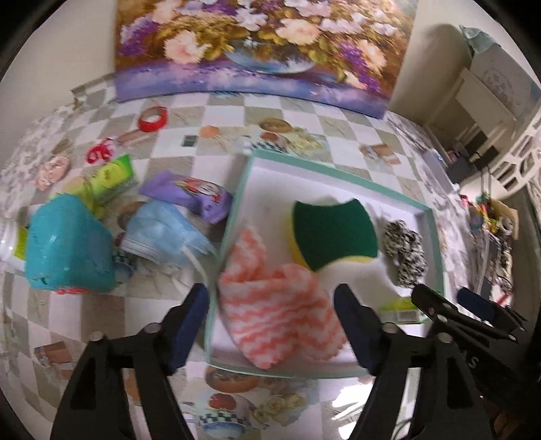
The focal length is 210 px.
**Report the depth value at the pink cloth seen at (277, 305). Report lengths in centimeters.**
15.0

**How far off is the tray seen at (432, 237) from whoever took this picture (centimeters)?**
24.9

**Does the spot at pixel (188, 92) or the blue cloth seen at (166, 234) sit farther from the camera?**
spot at pixel (188, 92)

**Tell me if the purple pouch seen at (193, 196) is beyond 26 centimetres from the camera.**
no

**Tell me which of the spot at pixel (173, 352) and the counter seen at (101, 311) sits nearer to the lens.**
spot at pixel (173, 352)

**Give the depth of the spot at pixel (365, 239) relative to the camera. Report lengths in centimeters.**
20.9

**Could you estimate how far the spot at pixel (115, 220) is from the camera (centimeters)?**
19.9

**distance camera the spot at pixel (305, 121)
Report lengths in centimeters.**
31.8

